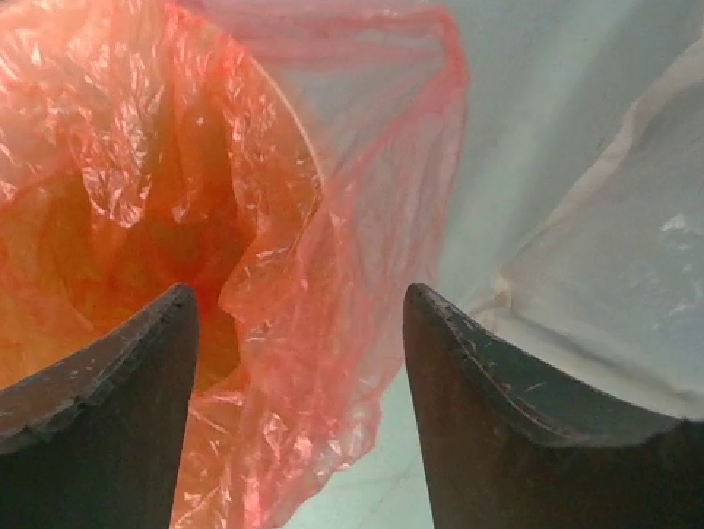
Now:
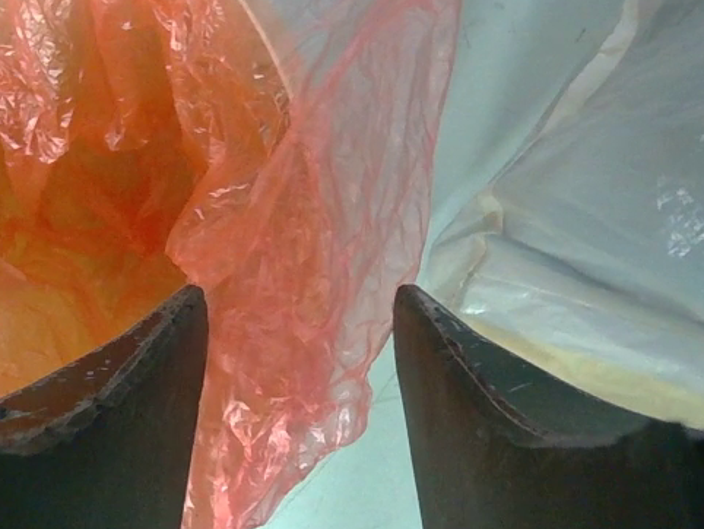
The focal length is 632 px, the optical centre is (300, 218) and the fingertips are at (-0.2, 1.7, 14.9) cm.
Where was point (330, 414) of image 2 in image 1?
[346, 430]
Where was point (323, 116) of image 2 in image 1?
[350, 194]
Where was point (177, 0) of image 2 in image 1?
[241, 103]
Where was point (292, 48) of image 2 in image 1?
[327, 142]
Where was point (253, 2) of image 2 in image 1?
[298, 106]
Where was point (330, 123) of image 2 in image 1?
[356, 200]
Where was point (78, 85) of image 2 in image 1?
[157, 165]
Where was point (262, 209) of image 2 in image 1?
[297, 265]
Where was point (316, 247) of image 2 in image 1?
[341, 294]
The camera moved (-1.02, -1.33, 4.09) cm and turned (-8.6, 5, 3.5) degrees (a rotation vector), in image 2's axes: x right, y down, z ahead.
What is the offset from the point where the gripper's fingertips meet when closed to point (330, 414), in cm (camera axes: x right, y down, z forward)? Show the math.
Same point in image 1: (346, 430)
Lens distortion: small
With the camera's turn undone = (346, 430) rotated by (8.6, -5, -3.5) degrees = (300, 327)
Shift in y = 327 - 414 = -87 px
Pixels from centre = 327 - 218 = 109 px
Depth = (focal length * move down - pixels from centre * move ahead) / shift = (632 * (-1.33) - 109 * 4.09) / (-87) = (-840.56 - 445.81) / (-87) = -1286.37 / (-87) = 14.8 cm
Right of the camera = (x - centre x) * depth / focal length = (330 - 300) * 14.8 / 632 = 0.7 cm
Down from the camera = (y - centre y) * depth / focal length = (414 - 218) * 14.8 / 632 = 4.6 cm
Offset = (right, down, depth) - fingertips = (0.7, 4.6, 14.8) - (-0.2, 1.7, 14.9) = (0.9, 2.9, -0.1) cm
Between the fingers? maybe
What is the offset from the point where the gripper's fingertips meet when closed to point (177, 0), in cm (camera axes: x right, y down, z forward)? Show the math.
Same point in image 1: (241, 103)
Lens distortion: small
With the camera's turn undone = (241, 103) rotated by (8.6, -5, -3.5) degrees = (171, 5)
Shift in x = 171 - 177 = -6 px, too small to triangulate
Estimated depth: about 17.3 cm
Right of the camera = (x - centre x) * depth / focal length = (177 - 300) * 17.3 / 632 = -3.4 cm
Down from the camera = (y - centre y) * depth / focal length = (0 - 218) * 17.3 / 632 = -6.0 cm
Offset = (right, down, depth) - fingertips = (-3.4, -6.0, 17.3) - (-0.2, 1.7, 14.9) = (-3.2, -7.7, 2.4) cm
Between the fingers? no
